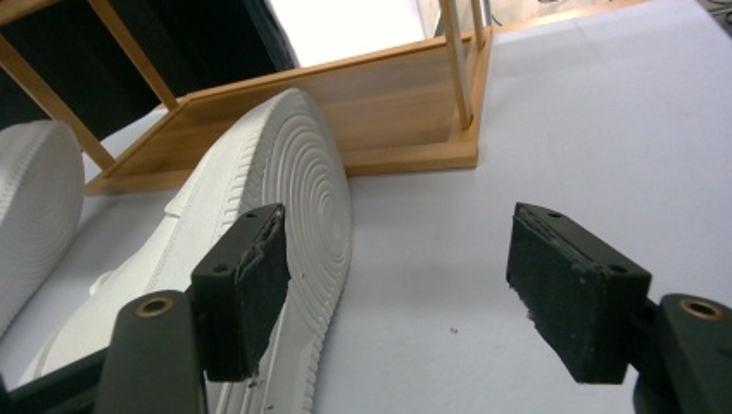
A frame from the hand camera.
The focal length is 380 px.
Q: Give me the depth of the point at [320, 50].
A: 1.915 m
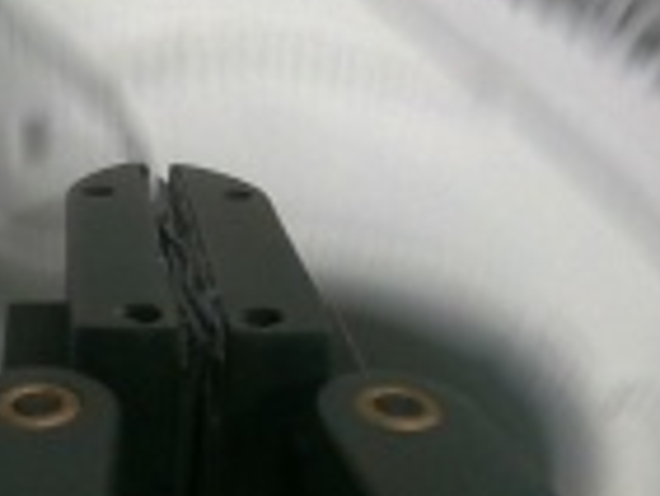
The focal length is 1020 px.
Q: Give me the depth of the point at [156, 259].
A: 0.094 m
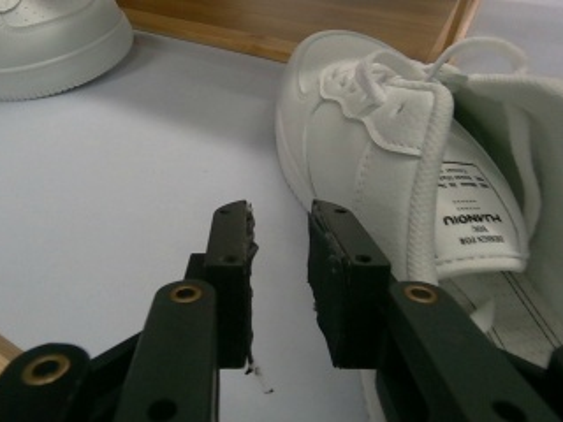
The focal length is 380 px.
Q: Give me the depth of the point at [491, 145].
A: 0.161 m
